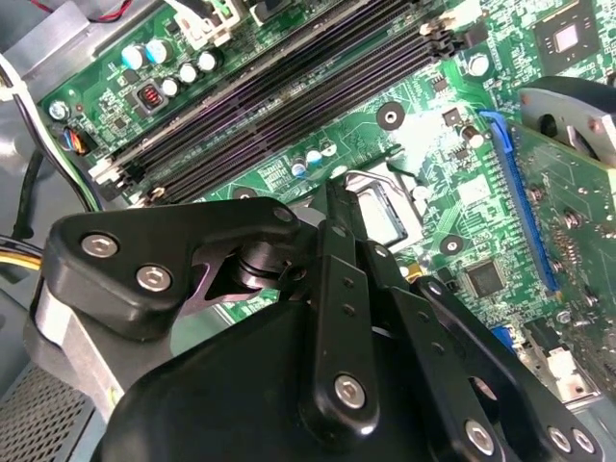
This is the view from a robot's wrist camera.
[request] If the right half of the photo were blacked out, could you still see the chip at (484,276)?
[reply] no
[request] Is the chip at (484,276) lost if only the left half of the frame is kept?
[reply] yes
